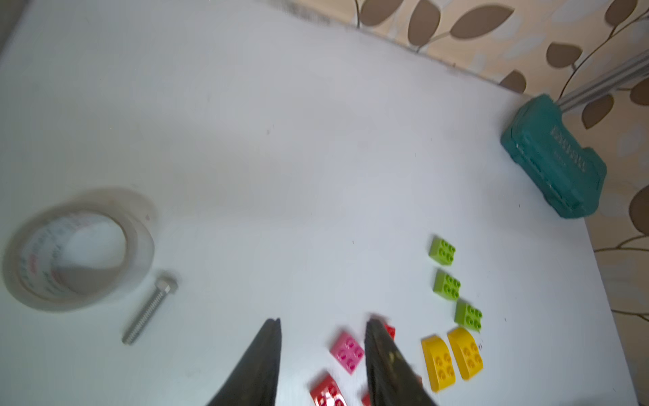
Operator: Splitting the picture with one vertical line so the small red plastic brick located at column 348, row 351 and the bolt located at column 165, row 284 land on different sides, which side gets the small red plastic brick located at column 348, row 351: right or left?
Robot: Right
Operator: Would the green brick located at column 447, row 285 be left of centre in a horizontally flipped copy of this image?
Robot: Yes
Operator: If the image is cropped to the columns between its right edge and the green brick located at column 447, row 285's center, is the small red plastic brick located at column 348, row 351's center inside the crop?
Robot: No
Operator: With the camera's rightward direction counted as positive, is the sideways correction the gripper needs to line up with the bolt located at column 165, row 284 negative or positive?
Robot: Negative
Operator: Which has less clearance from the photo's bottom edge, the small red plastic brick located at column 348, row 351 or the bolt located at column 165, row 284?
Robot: The small red plastic brick
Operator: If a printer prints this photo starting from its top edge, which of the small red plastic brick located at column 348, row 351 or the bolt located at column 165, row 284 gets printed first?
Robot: The bolt
